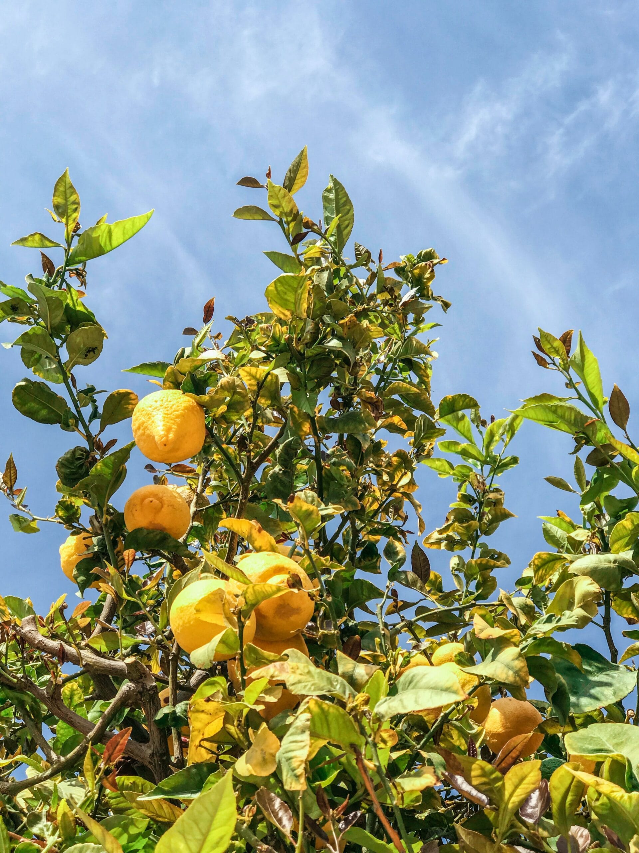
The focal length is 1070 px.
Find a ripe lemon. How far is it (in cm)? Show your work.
Location: (283, 605)
Edge pixels: (266, 552), (291, 636)
Span in pixels = √((291 − 266)² + (636 − 552)²) = 88 px
Actual span ≈ 8.2 cm
Depth = focal length × actual span / span in pixels = 1070 × 8.2 / 88 = 99.7 cm
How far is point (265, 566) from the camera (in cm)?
99.3
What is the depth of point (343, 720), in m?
0.792
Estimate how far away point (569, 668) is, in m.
1.006
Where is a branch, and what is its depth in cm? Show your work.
Location: (70, 651)
Edge pixels: (12, 626), (130, 676)
Span in pixels = √((130 − 12)² + (676 − 626)²) = 128 px
Actual span ≈ 14.1 cm
Depth = focal length × actual span / span in pixels = 1070 × 14.1 / 128 = 117.9 cm
